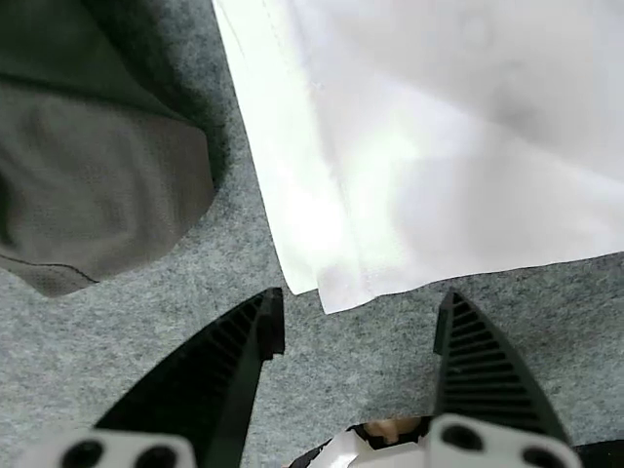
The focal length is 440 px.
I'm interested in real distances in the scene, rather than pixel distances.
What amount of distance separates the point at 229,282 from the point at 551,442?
132 mm

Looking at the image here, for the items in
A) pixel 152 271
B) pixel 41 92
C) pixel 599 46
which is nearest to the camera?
pixel 41 92

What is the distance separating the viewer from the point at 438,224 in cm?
16.4

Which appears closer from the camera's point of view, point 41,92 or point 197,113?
point 41,92

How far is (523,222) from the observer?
0.548ft

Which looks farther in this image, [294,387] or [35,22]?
[294,387]

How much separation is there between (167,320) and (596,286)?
18.7 centimetres

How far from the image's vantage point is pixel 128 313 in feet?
0.629

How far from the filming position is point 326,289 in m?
0.180

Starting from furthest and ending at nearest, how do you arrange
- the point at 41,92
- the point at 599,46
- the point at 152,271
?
the point at 152,271, the point at 599,46, the point at 41,92

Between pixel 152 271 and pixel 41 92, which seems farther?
pixel 152 271

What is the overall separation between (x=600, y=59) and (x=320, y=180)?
95mm

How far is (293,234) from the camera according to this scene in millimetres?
169

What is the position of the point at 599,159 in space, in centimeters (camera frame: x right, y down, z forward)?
(10.4, -2.4, 15.5)

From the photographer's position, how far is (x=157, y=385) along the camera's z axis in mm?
90

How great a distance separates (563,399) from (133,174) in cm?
24.2

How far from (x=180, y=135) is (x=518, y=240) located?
13.0 cm

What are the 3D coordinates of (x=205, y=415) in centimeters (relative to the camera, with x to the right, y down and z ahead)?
(-1.8, 3.5, 8.3)

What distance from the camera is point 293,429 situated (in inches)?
9.40

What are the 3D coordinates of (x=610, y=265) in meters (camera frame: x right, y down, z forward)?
(0.131, 0.015, 0.187)

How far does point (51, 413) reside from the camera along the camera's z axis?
0.753 ft

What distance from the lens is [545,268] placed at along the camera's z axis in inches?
7.36

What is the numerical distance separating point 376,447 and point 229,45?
8.24 inches
